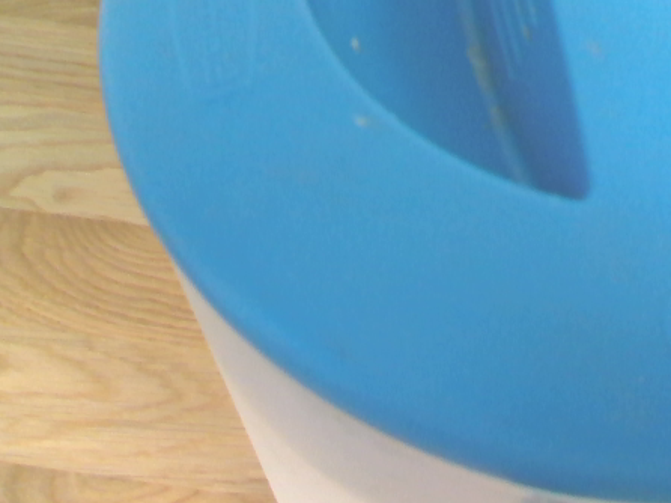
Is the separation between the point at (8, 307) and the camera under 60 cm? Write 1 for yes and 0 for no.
1

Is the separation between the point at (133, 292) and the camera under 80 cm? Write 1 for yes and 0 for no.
1

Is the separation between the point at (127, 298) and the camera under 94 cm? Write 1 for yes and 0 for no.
1

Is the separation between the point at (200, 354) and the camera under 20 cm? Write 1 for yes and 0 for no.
0

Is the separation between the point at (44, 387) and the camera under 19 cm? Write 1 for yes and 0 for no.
0

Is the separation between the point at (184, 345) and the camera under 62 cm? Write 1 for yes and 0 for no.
1

